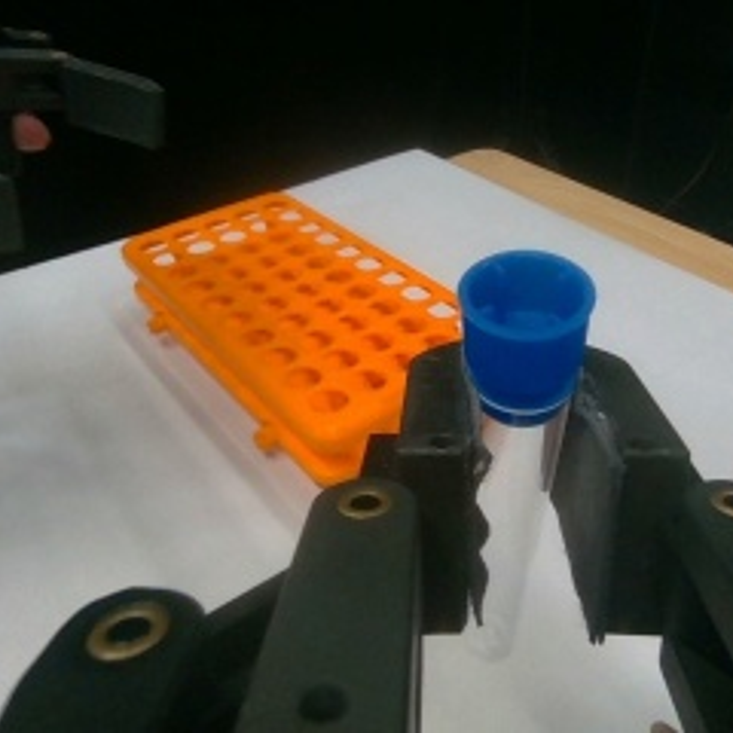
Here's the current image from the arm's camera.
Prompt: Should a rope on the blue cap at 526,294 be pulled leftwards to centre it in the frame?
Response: yes

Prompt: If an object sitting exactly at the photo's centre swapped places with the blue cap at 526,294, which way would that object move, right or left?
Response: right

